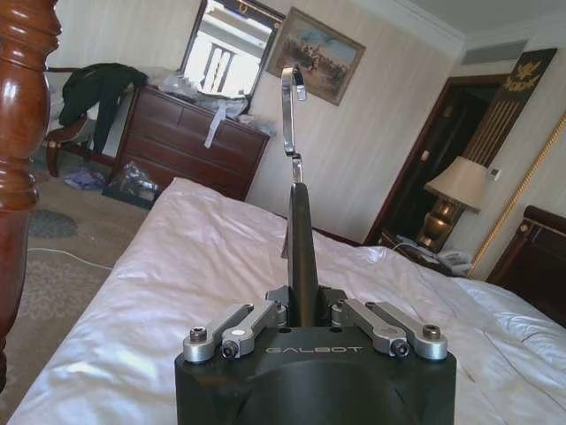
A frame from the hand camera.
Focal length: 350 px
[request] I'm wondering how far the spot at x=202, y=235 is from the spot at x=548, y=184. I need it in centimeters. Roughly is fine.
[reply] 224 centimeters.
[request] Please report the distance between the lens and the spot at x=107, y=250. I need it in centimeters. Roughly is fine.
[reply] 202 centimeters.
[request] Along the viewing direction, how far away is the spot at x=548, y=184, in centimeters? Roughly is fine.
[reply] 221 centimeters.
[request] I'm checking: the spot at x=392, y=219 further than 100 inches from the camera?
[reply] Yes.
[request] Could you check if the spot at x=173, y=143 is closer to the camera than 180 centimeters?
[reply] No.
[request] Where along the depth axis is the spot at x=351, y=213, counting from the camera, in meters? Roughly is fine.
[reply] 4.02 meters.
